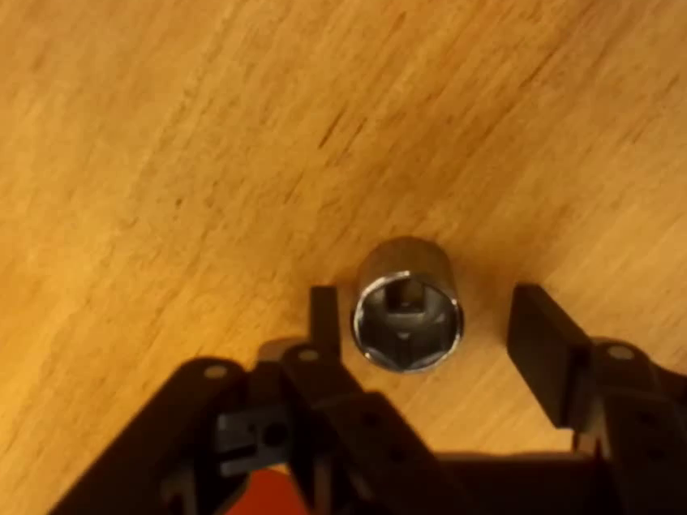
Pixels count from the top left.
deeper of point (x=341, y=189) and point (x=598, y=353):
Point (x=341, y=189).
point (x=16, y=14) z distance from camera:
15.3 cm.
depth of point (x=88, y=392):
19.0 cm.
range point (x=598, y=353) to point (x=165, y=412):
8.9 cm.
farther item, point (x=404, y=214) vs point (x=165, y=412):
Point (x=404, y=214).
distance camera to point (x=319, y=417):
10.0 cm.
